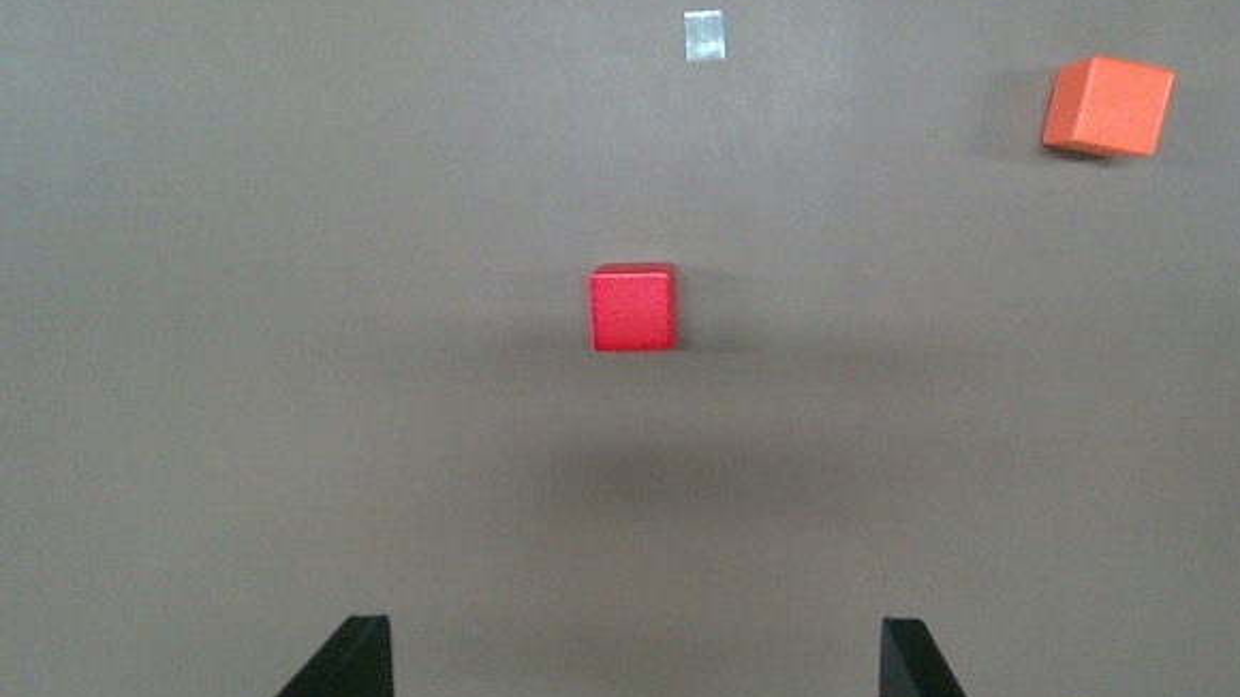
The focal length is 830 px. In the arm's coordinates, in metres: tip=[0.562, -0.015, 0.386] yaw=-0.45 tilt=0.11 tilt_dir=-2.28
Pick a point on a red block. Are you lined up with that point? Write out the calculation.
Red block: pixel (633, 308)
Where the gripper would land: (692, 301)
Gap right in the picture ≈ -0.033 m
Gap up in the picture ≈ 0.004 m
Picture right, in the arm's axes = (cos(yaw), sin(yaw)) = (cos(-0.45), sin(-0.45)) = (0.900, -0.435)
Picture up, in the arm's axes = (-sin(yaw), cos(yaw)) = (0.435, 0.900)
Move = gap right × picture right + gap up × picture up = -0.033 × (0.900, -0.435) + 0.004 × (0.435, 0.900) = (-0.028, 0.018) m
New position = tip + move = (0.562, -0.015) + (-0.028, 0.018) = (0.534, 0.003) m
Distance to move = √((-0.028)² + 0.018²) = 0.033 m
Lined up (within 0.02 m)? 0.033 ≥ 0.02, so no
